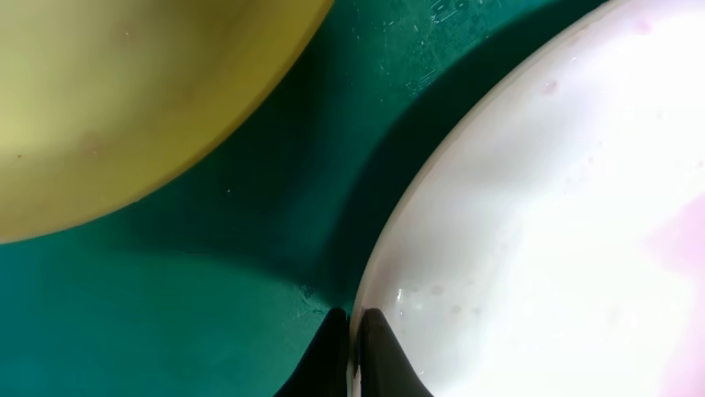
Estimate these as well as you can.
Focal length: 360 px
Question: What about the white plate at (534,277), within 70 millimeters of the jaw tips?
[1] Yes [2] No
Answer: [1] Yes

